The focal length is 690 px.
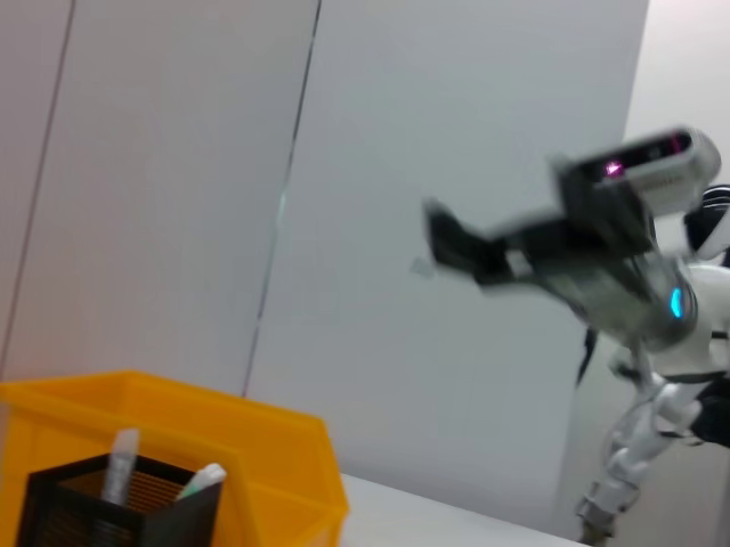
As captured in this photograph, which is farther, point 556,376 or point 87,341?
point 556,376

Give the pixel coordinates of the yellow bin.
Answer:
(229,457)

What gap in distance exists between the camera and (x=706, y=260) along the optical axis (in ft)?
6.366

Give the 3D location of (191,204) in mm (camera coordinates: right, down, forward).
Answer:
(-170, -75, 714)

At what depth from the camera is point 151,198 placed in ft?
2.140

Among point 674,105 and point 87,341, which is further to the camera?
point 674,105

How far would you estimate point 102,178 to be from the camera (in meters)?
0.586

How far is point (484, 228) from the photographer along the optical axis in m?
0.852

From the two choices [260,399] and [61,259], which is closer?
[61,259]

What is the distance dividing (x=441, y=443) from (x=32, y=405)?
0.517m

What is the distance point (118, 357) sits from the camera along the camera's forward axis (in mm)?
649

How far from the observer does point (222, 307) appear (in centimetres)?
81.4

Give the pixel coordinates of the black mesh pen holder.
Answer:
(69, 514)

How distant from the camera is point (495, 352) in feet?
2.768

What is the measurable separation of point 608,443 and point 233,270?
4.940 feet

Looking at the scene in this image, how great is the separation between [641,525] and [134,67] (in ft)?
7.778

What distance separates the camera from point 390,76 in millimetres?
882

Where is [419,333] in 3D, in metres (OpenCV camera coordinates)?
(0.077, 0.070, 0.862)

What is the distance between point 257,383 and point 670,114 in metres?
2.019
